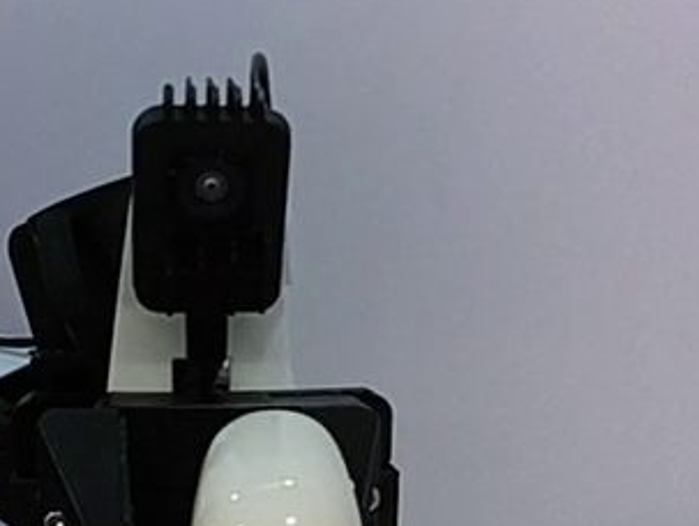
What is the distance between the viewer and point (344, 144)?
1.984 ft

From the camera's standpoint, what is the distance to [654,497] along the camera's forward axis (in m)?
0.725

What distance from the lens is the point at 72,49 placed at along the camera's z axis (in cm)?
55.9

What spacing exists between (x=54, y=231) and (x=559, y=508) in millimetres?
598

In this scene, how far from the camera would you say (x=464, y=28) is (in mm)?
596

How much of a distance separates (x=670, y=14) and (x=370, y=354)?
0.386 meters

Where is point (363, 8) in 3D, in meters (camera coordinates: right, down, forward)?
(0.013, -0.194, 0.582)

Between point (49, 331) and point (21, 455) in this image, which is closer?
point (21, 455)

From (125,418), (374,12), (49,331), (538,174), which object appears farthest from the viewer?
(538,174)

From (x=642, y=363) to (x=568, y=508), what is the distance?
0.506ft

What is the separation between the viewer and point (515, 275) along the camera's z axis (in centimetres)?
65.0

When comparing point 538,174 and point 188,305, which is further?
point 538,174

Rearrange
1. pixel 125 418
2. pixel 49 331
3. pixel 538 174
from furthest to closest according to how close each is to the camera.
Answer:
pixel 538 174
pixel 49 331
pixel 125 418

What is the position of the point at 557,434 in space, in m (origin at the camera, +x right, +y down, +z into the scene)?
(0.190, 0.156, 0.691)

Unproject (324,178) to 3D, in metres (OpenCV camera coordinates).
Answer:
(-0.020, -0.065, 0.608)

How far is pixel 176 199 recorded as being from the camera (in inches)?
6.73

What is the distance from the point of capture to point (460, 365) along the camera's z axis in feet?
2.170

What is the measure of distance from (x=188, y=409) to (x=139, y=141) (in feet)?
0.211

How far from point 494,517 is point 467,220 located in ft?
0.927

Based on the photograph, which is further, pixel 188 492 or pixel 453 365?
pixel 453 365

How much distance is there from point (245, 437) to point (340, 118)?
1.703 feet

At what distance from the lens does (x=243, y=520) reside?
0.281ft

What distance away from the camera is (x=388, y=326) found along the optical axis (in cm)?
64.4
